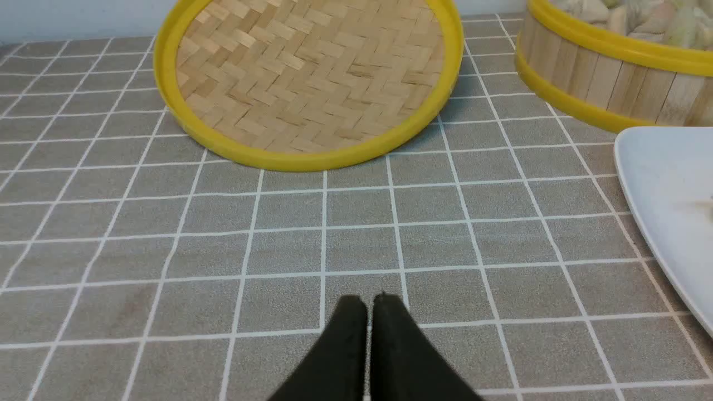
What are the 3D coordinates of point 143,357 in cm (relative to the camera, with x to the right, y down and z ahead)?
(-11.1, 7.8, 26.1)

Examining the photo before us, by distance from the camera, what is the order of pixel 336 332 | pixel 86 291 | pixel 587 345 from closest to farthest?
pixel 336 332, pixel 587 345, pixel 86 291

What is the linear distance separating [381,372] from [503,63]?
0.45m

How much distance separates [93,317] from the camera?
0.28 m

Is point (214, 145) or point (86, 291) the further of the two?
point (214, 145)

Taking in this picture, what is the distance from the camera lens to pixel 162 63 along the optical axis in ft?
1.39

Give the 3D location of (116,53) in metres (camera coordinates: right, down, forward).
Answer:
(-0.252, -0.159, 0.526)

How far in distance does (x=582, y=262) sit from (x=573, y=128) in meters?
0.15

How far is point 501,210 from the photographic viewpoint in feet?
1.10

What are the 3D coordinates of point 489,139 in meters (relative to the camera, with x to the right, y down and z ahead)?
(0.103, -0.053, 0.398)

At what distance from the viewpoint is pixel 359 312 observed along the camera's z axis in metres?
0.10

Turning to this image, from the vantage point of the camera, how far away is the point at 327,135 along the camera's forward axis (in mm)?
395

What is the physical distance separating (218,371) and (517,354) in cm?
15.2

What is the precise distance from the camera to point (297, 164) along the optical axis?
37.0 cm

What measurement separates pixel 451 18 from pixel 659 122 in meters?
0.19

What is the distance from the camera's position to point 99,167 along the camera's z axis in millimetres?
382

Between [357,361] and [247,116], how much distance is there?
0.35 meters

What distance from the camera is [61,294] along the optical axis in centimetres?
29.3

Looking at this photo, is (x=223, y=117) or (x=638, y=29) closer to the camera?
(x=223, y=117)

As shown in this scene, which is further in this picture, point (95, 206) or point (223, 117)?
point (223, 117)

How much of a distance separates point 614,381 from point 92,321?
0.27 metres

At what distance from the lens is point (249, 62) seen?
1.467 feet

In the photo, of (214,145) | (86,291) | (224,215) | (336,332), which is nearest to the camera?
(336,332)
